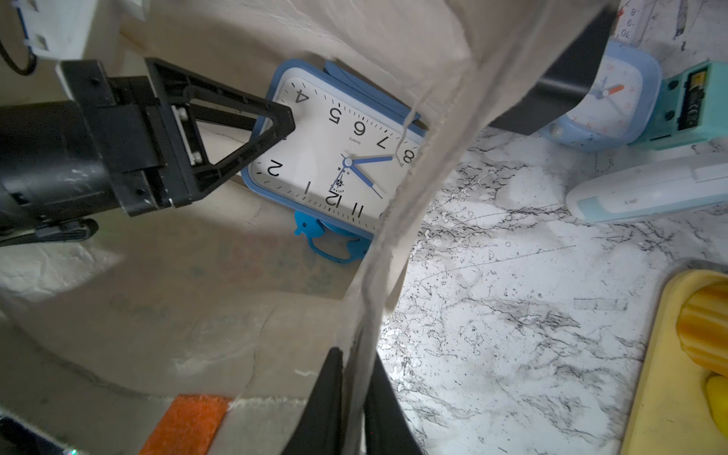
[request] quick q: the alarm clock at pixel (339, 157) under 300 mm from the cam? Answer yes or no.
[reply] yes
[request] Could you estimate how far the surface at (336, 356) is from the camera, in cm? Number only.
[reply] 8.7
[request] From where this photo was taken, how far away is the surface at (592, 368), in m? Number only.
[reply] 0.295
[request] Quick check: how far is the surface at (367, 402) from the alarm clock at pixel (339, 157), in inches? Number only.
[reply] 6.2
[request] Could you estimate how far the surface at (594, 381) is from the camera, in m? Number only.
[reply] 0.295
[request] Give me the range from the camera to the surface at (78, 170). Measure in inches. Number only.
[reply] 4.6
